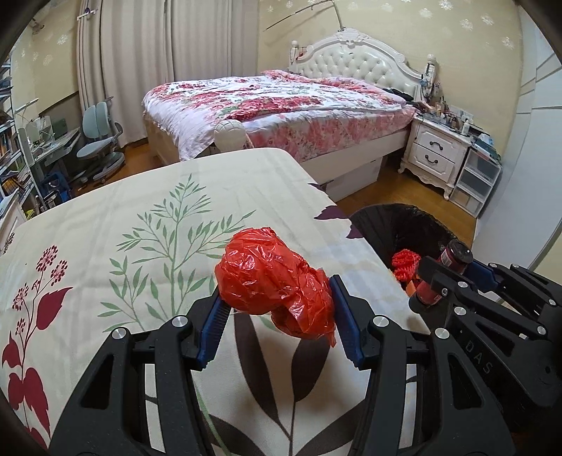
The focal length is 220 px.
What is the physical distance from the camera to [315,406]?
11.0 centimetres

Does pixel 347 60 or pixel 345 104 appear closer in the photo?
pixel 345 104

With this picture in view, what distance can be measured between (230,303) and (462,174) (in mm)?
1960

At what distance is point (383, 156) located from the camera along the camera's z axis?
1541 millimetres

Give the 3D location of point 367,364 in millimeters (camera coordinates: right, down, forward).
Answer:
(30, 48, 60)

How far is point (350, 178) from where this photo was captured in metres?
1.273

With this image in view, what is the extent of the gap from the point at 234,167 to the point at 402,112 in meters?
1.496

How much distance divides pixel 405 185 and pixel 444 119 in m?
0.751

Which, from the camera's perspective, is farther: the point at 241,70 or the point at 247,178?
the point at 241,70

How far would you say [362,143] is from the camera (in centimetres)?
108.4

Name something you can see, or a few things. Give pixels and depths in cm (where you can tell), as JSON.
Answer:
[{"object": "crumpled red plastic bag", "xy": [273, 283], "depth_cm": 9.1}, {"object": "leaf-printed tablecloth", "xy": [139, 225], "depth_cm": 23.3}, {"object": "bin", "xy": [397, 225], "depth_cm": 40.3}, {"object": "can", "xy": [430, 293]}]

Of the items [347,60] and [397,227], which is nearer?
[397,227]

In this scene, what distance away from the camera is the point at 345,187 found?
4.274ft

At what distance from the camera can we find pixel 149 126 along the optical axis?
1524mm

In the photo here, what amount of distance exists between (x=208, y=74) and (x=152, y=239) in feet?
9.865

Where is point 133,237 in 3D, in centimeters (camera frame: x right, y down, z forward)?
(-17.9, 1.3, 21.7)

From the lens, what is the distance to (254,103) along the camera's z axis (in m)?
0.678

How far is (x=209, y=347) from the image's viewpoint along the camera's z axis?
69mm
